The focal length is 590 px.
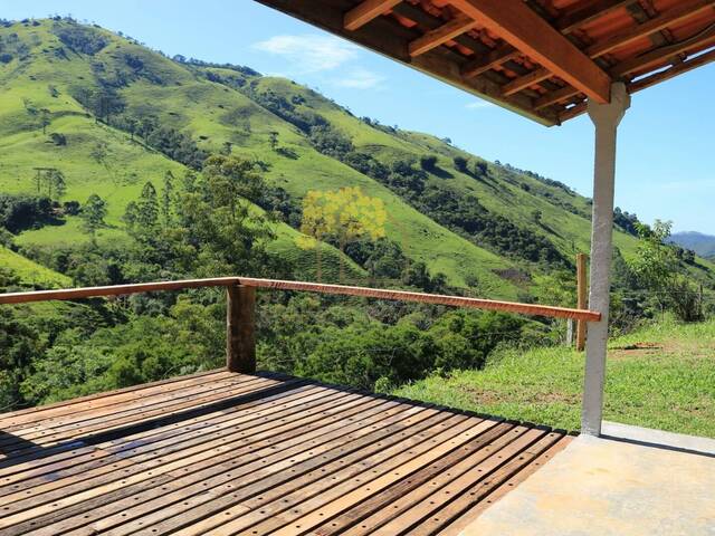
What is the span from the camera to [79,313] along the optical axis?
3150 cm

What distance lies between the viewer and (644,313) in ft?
44.2

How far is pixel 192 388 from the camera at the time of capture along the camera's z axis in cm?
456

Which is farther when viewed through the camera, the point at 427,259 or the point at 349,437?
the point at 427,259

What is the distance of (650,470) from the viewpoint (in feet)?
9.90

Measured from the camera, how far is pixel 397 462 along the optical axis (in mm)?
3078

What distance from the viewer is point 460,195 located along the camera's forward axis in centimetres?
7588

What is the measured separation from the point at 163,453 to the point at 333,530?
1278mm

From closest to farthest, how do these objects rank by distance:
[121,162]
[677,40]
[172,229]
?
1. [677,40]
2. [172,229]
3. [121,162]

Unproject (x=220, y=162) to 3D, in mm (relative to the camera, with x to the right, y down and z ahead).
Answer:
(-6435, -4964, 27578)

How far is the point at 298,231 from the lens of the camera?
5306 cm

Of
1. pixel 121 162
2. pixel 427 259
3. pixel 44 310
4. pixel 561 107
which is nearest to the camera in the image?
pixel 561 107

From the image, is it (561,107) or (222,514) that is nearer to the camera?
(222,514)

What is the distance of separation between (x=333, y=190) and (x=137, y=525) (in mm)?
63070

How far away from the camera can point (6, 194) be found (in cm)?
5225

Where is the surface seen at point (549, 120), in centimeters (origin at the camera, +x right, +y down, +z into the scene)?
(134, -103, 410)

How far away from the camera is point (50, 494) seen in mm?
2662

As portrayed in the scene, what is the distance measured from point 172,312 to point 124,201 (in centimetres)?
3619

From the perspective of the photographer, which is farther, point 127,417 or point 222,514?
point 127,417

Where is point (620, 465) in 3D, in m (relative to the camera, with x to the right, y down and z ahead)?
(1.38, 1.04, 3.09)

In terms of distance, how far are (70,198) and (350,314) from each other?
1397 inches

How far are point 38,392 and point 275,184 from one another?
148 ft

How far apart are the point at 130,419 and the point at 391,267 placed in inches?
1797
